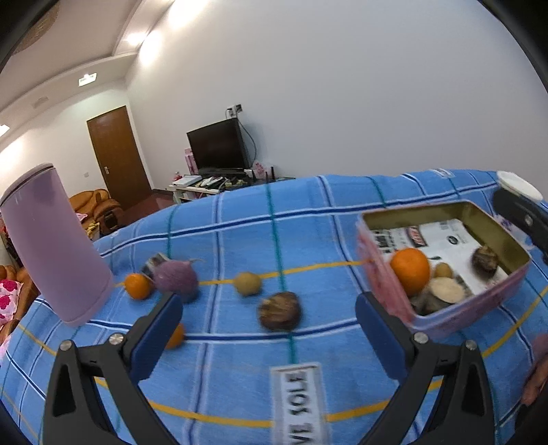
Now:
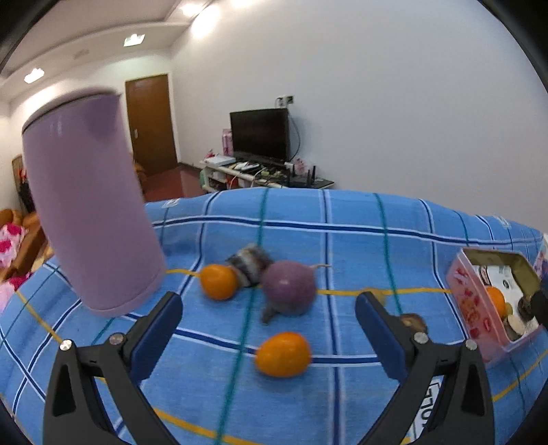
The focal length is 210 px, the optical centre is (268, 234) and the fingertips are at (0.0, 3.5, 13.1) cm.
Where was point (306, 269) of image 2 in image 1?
[182, 265]
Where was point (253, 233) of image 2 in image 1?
[164, 245]
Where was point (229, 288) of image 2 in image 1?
[144, 289]
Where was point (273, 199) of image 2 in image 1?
[177, 213]
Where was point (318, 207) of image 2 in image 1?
[211, 210]
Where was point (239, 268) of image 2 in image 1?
[147, 274]
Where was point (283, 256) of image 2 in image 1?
[186, 258]
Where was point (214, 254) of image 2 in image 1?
[139, 266]
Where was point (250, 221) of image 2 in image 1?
[161, 235]
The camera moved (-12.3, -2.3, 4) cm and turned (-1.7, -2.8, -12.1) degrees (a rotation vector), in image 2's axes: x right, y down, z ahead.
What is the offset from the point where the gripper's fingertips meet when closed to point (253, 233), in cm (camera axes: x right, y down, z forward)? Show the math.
In image 1: (164, 245)
Lens distortion: too large to triangulate
Estimated depth ≈ 25.4 cm
Right of the camera = (x - centre x) × depth / focal length = (253 - 268) × 25.4 / 210 = -1.8 cm
Down from the camera = (y - centre y) × depth / focal length = (233 - 234) × 25.4 / 210 = -0.1 cm
From the fingertips = (right, down, depth) - fingertips = (-1.8, -0.1, 25.4) - (0.0, 3.5, 13.1) = (-1.8, -3.6, 12.3) cm
Between the fingers? no
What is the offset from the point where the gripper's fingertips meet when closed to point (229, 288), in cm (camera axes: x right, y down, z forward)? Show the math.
In image 1: (144, 289)
Lens distortion: too large to triangulate
Estimated depth ≈ 19.8 cm
Right of the camera ≈ -3.8 cm
Down from the camera ≈ 5.3 cm
From the fingertips = (right, down, depth) - fingertips = (-3.8, 5.3, 19.8) - (0.0, 3.5, 13.1) = (-3.8, 1.8, 6.7) cm
Between the fingers? no
